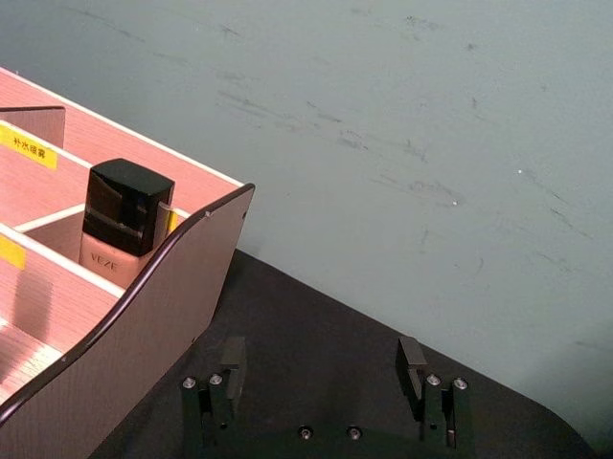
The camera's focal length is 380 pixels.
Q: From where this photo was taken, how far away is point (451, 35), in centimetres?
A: 32.6
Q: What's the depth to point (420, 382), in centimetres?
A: 14.1
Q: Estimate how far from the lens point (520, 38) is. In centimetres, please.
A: 31.2
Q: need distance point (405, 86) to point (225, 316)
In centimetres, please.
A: 27.1
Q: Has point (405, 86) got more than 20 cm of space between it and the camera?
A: yes
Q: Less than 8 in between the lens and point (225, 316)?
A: no
